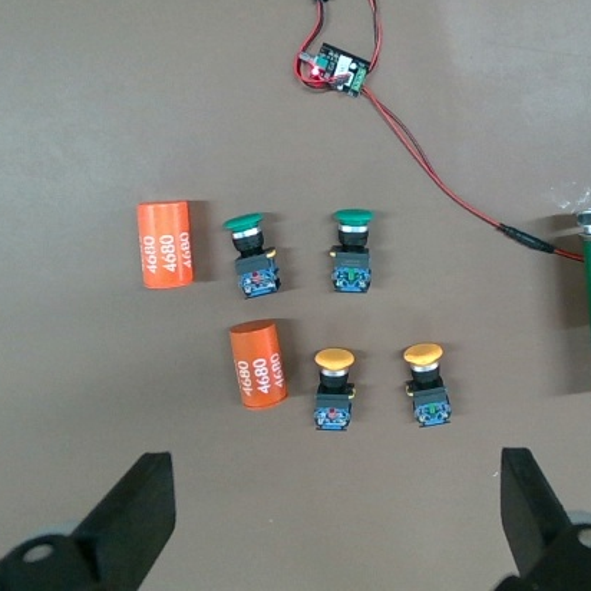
Were the yellow button at (334, 357) and the orange cylinder at (165, 253) swapped, would the camera then see the yellow button at (334, 357) to the right or left of the orange cylinder at (165, 253)? left
If a banner gradually covered the image from the bottom up, which of the yellow button at (334, 357) or the orange cylinder at (165, 253) would be hidden first? the yellow button
For someone facing the lens head-on, which arm, left or right, could reach the orange cylinder at (165, 253) without crossing their body? right
